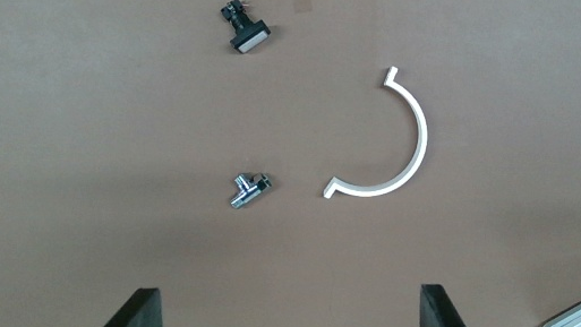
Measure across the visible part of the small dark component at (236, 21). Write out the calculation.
Real size ≈ 6.5 cm
Edge pixels: (224, 6), (256, 44)
Size in the image = √((256 − 224)² + (44 − 6)²) = 50 px
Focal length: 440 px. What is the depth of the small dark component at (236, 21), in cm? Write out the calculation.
Depth = focal length × real size / size in the image = 440 × 6.5 / 50 = 57.2 cm
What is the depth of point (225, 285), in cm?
61.7
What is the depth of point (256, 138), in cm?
59.7
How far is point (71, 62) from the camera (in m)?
0.589
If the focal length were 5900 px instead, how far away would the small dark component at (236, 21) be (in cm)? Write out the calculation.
Depth = focal length × real size / size in the image = 5900 × 6.5 / 50 = 767.0 cm
